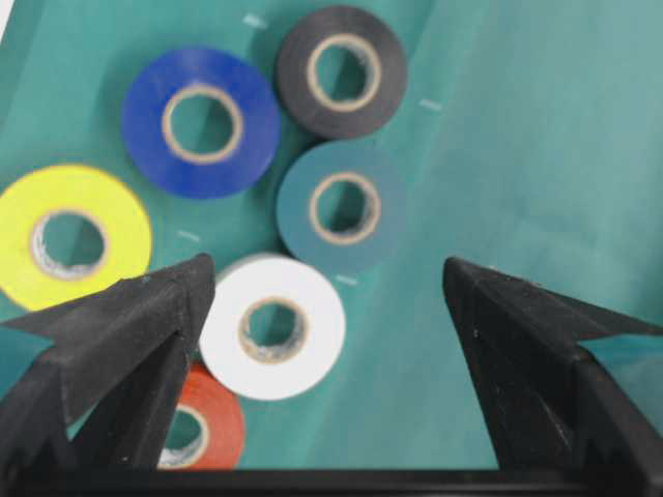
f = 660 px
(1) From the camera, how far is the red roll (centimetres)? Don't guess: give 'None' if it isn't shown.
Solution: Looks like 37.1 cm.
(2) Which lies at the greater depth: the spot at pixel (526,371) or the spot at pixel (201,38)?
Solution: Looks like the spot at pixel (201,38).
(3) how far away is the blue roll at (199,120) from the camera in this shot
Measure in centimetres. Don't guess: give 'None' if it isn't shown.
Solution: Close to 34.4 cm.
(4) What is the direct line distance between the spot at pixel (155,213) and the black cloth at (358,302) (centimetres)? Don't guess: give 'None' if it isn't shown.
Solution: None
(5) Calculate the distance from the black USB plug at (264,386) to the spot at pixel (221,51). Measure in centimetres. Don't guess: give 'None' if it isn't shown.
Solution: None
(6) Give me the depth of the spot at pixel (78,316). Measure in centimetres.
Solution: Maybe 9.9 cm.
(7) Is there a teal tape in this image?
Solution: Yes
